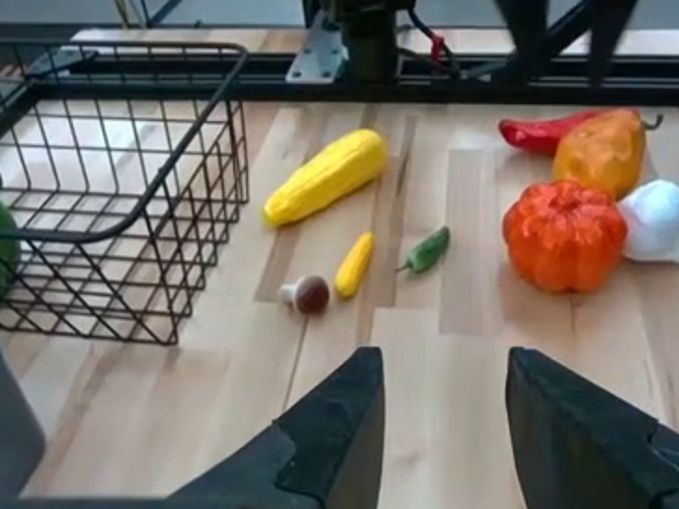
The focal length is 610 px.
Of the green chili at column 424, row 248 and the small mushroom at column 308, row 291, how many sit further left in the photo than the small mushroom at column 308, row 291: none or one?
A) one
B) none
B
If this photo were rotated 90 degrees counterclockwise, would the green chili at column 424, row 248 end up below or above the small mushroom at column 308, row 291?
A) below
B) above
B
